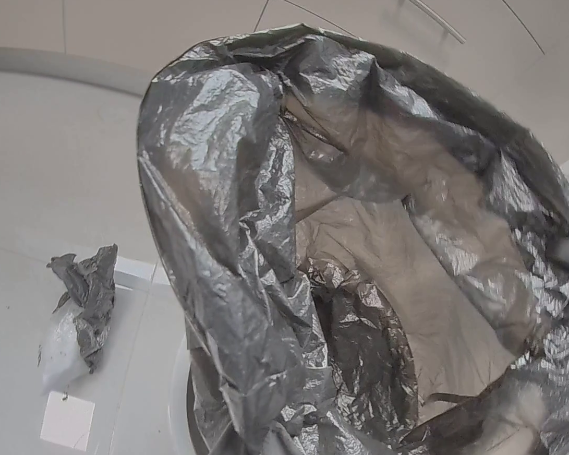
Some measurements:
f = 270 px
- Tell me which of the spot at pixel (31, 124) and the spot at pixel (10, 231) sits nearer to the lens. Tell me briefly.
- the spot at pixel (10, 231)
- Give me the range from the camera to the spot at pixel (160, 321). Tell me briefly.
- Somewhere near 37.3cm.
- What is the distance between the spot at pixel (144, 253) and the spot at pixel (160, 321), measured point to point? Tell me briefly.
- Straight line: 12.0cm.
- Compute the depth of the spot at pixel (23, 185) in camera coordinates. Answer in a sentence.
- The camera is 36.7cm from the spot at pixel (23, 185).
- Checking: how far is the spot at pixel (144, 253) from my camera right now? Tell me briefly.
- Roughly 41.7cm.
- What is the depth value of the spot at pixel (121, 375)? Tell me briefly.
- Depth: 30.3cm.
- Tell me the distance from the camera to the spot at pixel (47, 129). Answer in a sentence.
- Its depth is about 44.2cm.
